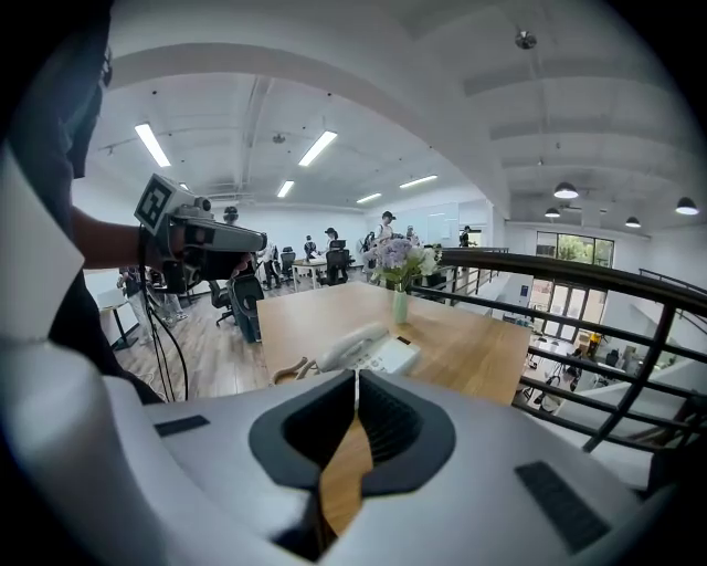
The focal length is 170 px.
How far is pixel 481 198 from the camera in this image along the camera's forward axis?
145.03 inches

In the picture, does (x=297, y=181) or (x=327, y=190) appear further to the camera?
(x=327, y=190)

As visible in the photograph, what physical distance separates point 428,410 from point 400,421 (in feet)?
0.058

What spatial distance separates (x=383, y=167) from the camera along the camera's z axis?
14.152ft

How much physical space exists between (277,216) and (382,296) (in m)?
5.676

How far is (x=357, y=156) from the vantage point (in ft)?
12.128

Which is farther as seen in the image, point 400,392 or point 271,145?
point 271,145

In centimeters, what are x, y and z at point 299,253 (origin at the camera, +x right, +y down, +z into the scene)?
(-198.5, -116.5, 558.2)

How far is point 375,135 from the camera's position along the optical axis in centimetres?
287.1

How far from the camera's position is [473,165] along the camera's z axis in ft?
6.414

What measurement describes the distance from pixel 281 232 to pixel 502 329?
6.055 metres

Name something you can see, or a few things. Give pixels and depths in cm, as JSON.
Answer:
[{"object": "table", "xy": [475, 354], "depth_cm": 39.8}, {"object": "telephone", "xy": [365, 352], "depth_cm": 38.7}]

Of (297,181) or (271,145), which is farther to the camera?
(297,181)

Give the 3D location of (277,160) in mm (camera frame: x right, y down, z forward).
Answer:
(-2048, -3276, 3479)

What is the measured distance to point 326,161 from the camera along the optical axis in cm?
383.0

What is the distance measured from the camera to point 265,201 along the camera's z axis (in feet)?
16.107

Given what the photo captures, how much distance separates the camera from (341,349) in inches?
15.05

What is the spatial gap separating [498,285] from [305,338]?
4643 millimetres
